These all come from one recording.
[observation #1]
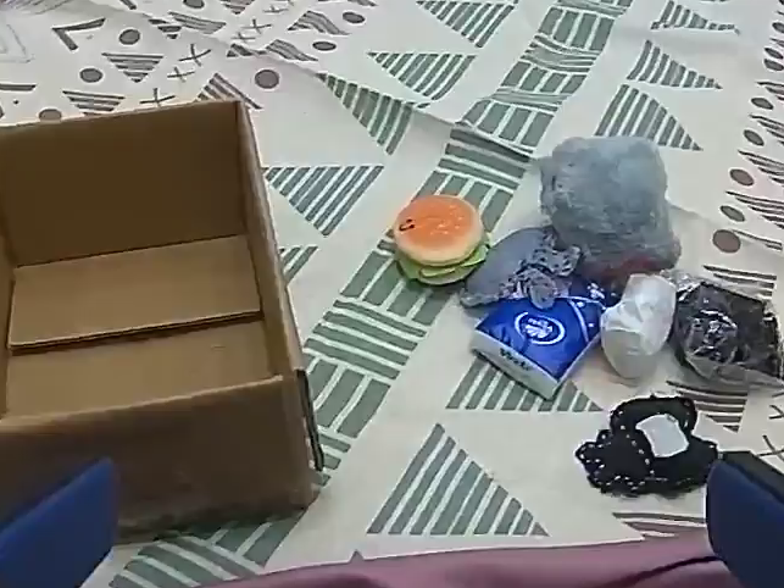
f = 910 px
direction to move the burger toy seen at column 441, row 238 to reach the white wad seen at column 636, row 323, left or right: right
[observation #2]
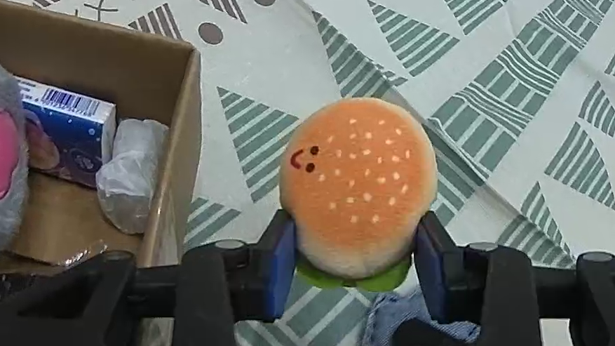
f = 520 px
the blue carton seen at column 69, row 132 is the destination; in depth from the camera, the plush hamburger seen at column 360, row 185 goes farther
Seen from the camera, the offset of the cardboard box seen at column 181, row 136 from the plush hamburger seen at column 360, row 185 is 6 cm left, 1 cm up and 4 cm forward.
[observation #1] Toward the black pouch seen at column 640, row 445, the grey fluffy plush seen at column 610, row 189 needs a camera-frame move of 1 cm right, 12 cm down and 4 cm back.
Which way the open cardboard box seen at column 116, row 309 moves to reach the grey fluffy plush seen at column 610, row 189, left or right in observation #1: right.
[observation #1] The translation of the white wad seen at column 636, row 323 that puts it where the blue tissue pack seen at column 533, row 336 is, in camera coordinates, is 5 cm left, 1 cm down and 1 cm forward.
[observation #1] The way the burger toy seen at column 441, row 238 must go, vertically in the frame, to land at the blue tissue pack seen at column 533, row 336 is down.
